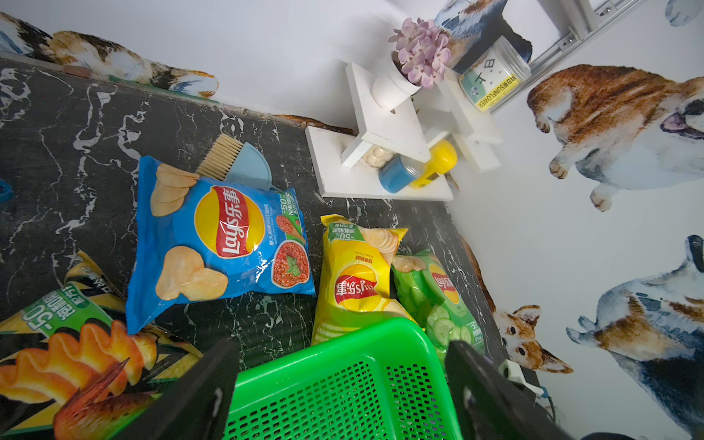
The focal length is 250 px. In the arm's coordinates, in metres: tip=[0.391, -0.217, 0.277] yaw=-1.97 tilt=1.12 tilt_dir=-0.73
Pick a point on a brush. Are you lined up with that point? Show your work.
Brush: pixel (216, 165)
Where the gripper would land if lowered straight down: (215, 367)
Offset right in the image ≈ -0.063 m
Offset up in the image ≈ 0.250 m
Image right, in the arm's axes = (cos(yaw), sin(yaw)) = (cos(-1.97), sin(-1.97)) = (-0.389, -0.921)
Image up, in the arm's axes = (-sin(yaw), cos(yaw)) = (0.921, -0.389)
Move = offset right × image right + offset up × image up = -0.063 × (-0.389, -0.921) + 0.250 × (0.921, -0.389) = (0.255, -0.039) m
New position = tip + move = (0.391, -0.217) + (0.255, -0.039) = (0.646, -0.256) m
Length of the move = √(0.255² + (-0.039)²) = 0.258 m
Lined up (within 0.02 m)? 0.258 ≥ 0.02, so no
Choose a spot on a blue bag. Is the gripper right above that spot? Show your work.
Blue bag: pixel (231, 222)
Where the gripper would land if lowered straight down: (215, 367)
Offset right in the image ≈ -0.032 m (as if seen from straight overhead; perspective puts the point's pixel right of the landing spot)
Offset up in the image ≈ 0.131 m
Image right, in the arm's axes = (cos(yaw), sin(yaw)) = (cos(-1.97), sin(-1.97)) = (-0.389, -0.921)
Image up, in the arm's axes = (-sin(yaw), cos(yaw)) = (0.921, -0.389)
Move = offset right × image right + offset up × image up = -0.032 × (-0.389, -0.921) + 0.131 × (0.921, -0.389) = (0.133, -0.021) m
New position = tip + move = (0.391, -0.217) + (0.133, -0.021) = (0.524, -0.238) m
Length of the move = √(0.133² + (-0.021)²) = 0.135 m
Lined up (within 0.02 m)? 0.135 ≥ 0.02, so no
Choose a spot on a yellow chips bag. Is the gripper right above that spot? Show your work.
Yellow chips bag: pixel (355, 304)
Where the gripper would land if lowered straight down: (215, 367)
Offset right in the image ≈ 0.148 m
Offset up in the image ≈ 0.071 m
Image right, in the arm's axes = (cos(yaw), sin(yaw)) = (cos(-1.97), sin(-1.97)) = (-0.389, -0.921)
Image up, in the arm's axes = (-sin(yaw), cos(yaw)) = (0.921, -0.389)
Move = offset right × image right + offset up × image up = 0.148 × (-0.389, -0.921) + 0.071 × (0.921, -0.389) = (0.008, -0.164) m
New position = tip + move = (0.391, -0.217) + (0.008, -0.164) = (0.399, -0.381) m
Length of the move = √(0.008² + (-0.164)²) = 0.164 m
Lined up (within 0.02 m)? 0.164 ≥ 0.02, so no
